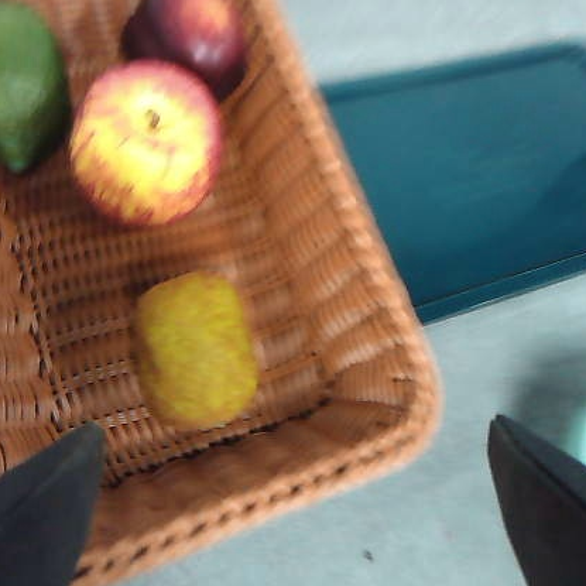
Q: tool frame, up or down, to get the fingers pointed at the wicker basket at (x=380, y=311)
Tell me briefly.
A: It's down.
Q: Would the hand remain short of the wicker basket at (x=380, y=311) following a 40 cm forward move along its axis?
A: no
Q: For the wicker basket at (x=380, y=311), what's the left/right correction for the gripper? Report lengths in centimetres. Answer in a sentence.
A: The side-to-side move that centers the gripper on the wicker basket at (x=380, y=311) is 3.7 cm to the right.
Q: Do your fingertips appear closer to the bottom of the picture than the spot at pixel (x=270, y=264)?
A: Yes.
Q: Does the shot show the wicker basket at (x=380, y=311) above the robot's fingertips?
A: Yes.
